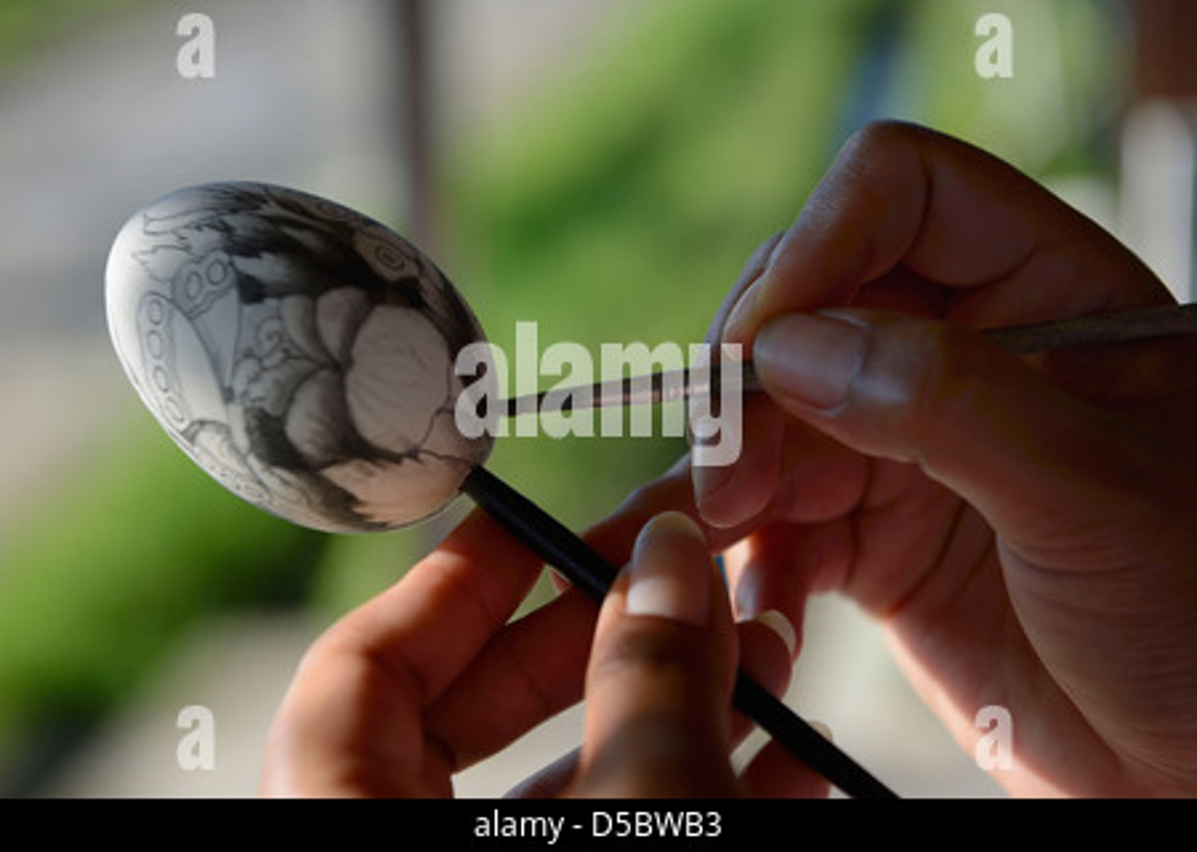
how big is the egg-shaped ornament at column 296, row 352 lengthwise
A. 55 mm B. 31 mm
A
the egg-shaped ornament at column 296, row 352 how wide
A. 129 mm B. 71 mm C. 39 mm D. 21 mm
C
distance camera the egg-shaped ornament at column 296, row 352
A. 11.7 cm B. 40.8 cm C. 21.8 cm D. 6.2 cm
C
